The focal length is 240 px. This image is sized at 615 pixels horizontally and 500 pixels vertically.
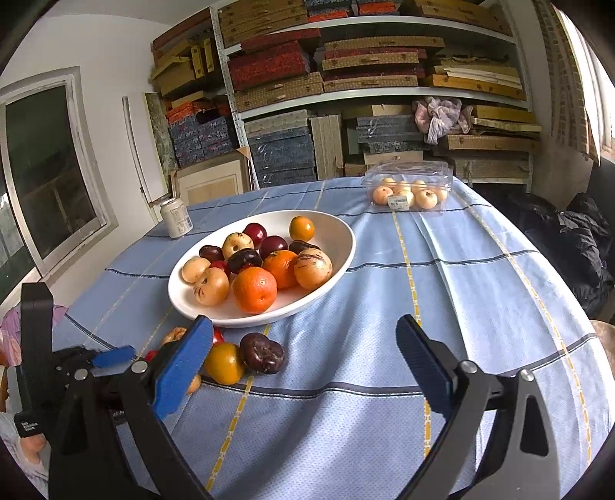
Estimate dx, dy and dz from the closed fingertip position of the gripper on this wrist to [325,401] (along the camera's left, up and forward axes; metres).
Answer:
(-0.015, -0.071, 0.017)

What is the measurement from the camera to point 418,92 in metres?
0.952

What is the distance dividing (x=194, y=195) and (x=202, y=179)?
12.9 cm

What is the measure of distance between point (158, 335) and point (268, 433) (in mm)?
194

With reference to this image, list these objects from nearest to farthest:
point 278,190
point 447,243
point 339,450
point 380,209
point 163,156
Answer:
1. point 339,450
2. point 447,243
3. point 380,209
4. point 278,190
5. point 163,156

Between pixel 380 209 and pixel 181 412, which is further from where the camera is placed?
pixel 380 209

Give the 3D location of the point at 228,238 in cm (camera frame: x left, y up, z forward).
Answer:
(10.6, 2.1, 32.1)

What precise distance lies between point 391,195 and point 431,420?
0.382 m

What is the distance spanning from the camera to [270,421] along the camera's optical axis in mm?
149

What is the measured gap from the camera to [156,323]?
10.48 inches

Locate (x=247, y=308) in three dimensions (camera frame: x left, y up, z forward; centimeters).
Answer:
(5.6, -5.4, 22.4)

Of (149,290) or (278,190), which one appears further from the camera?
(278,190)

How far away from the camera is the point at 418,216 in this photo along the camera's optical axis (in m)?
0.377

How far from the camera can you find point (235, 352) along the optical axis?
7.13 inches

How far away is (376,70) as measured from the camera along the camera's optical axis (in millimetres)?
965

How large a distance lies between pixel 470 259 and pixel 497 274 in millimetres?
45

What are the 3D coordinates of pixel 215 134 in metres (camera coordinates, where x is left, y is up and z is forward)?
(0.607, 0.812, 1.383)

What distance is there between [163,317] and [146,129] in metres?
1.624

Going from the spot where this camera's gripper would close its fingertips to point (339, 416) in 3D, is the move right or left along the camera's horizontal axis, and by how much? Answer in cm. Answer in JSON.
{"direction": "right", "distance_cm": 2.4}

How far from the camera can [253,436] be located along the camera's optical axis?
0.454ft

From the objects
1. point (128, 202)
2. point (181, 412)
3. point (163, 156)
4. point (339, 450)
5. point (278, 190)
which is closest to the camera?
point (339, 450)

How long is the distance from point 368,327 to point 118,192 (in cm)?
159.2

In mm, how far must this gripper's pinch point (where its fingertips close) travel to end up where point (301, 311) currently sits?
121

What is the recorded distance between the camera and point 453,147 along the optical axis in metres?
0.955

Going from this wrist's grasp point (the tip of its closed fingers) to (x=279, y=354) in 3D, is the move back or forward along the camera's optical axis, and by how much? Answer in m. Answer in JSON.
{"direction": "forward", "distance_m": 0.054}

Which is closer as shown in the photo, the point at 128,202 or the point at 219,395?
the point at 219,395

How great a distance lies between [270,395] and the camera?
17.0 cm
